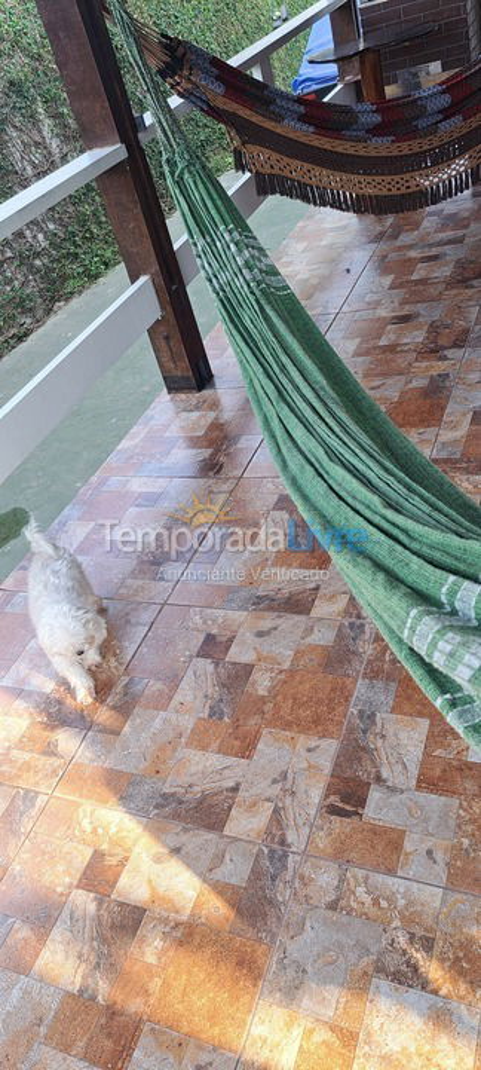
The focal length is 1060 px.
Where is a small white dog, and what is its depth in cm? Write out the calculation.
Pixel: (64, 613)
Edges: (31, 519), (89, 702)
Size in pixels = sqrt((89 - 31)**2 + (702 - 519)**2) = 192 px
Physical size ~ 44.4 cm
Depth = focal length * physical size / size in pixels = 1060 * 44.4 / 192 = 245.1 cm
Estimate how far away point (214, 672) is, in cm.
240.0
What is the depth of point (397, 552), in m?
2.023
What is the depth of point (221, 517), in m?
2.866
